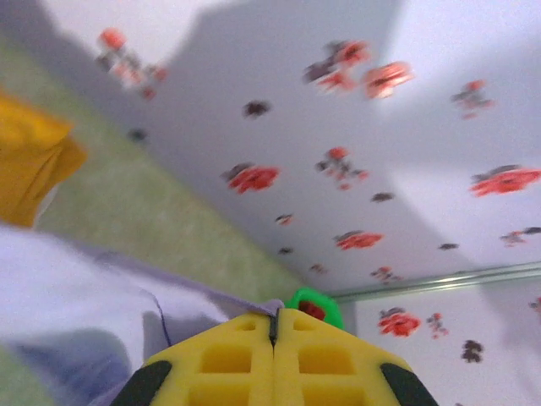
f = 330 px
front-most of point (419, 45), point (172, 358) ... point (172, 358)
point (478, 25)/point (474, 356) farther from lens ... point (474, 356)
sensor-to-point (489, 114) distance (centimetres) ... 52.5
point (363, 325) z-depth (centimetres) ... 101.8
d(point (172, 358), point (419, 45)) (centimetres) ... 50.9
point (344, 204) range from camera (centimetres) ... 73.4
